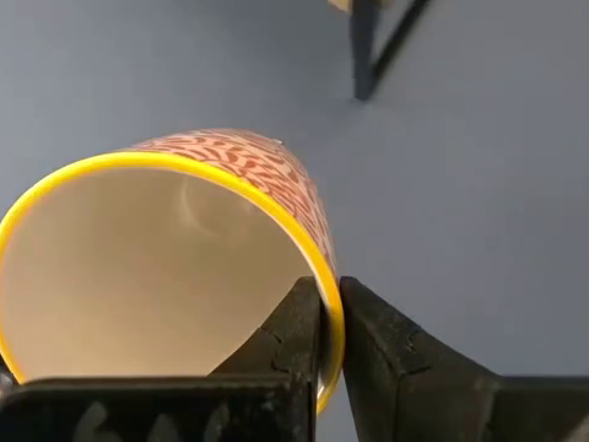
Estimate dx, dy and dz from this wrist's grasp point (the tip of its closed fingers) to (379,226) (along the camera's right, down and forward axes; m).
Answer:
(0.053, -0.016, 0.182)

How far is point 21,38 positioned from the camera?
30.9cm

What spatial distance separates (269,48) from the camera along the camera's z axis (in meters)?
0.287

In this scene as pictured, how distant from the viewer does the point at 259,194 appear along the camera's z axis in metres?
0.083

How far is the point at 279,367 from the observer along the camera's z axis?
0.059 metres

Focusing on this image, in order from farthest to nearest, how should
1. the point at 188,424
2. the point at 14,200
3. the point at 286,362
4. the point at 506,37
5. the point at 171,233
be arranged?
the point at 14,200 → the point at 506,37 → the point at 171,233 → the point at 286,362 → the point at 188,424

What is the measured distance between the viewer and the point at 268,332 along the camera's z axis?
0.073 m

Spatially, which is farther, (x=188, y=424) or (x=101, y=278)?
(x=101, y=278)

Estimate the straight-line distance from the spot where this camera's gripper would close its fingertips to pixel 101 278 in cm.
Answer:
7.3

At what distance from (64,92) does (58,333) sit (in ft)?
0.866

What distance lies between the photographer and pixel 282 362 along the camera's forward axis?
6.1cm

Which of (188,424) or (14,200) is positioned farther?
(14,200)

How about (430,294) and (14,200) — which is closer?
(430,294)

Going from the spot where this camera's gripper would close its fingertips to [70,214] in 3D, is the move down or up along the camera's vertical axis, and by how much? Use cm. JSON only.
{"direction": "up", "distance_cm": 2.2}

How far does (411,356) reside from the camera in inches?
2.50

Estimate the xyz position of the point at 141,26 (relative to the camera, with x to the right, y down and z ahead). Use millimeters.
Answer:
(-115, -146, 297)

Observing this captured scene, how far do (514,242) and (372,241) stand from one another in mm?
99

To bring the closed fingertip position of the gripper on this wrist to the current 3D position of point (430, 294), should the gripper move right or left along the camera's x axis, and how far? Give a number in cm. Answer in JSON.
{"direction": "right", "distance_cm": 9.0}

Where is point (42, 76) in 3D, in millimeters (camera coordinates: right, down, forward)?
(-199, -114, 311)

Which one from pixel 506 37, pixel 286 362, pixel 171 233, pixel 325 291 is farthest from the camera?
pixel 506 37

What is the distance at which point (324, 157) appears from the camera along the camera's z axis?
291 mm

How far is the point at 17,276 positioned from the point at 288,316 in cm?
7.5

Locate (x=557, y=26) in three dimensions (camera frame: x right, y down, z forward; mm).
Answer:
(173, -128, 261)

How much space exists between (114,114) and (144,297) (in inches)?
8.70

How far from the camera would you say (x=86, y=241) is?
121mm

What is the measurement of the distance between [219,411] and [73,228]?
0.327 feet

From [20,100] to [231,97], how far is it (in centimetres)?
17.5
